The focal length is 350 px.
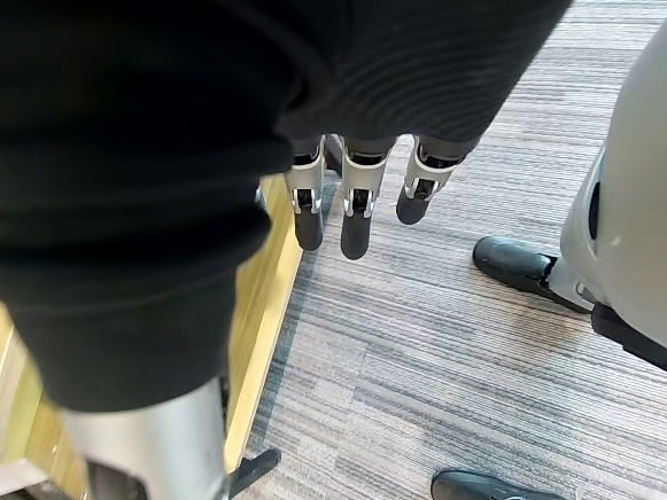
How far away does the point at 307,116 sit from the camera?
0.067 meters

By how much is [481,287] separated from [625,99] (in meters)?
0.431

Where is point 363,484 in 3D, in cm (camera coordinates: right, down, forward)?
(4.6, 36.6, 53.0)

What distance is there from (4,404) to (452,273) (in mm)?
518

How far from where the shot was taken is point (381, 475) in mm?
523

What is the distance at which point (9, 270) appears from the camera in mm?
41

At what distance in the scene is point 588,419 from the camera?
0.454 meters

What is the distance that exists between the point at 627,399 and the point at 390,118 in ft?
1.860

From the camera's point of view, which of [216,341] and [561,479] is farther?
[561,479]

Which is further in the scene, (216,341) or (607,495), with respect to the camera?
(607,495)

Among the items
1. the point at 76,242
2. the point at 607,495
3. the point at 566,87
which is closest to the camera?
the point at 76,242

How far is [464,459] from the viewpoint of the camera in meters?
0.493

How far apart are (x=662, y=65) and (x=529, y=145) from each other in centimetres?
48.0

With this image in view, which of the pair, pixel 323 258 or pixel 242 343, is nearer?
pixel 242 343

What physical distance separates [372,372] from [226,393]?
0.518 metres

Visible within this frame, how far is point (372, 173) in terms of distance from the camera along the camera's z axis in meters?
0.139

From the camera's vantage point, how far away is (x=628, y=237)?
5.49 inches

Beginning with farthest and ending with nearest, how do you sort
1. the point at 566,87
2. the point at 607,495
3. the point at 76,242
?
the point at 566,87 > the point at 607,495 > the point at 76,242

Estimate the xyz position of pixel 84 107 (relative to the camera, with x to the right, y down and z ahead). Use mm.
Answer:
(-27, -15, 37)

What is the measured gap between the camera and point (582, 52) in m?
0.527

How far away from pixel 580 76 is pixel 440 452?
0.594m

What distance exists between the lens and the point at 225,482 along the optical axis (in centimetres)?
6.7

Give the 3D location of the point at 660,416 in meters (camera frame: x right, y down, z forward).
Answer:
(0.413, 0.211, 0.429)
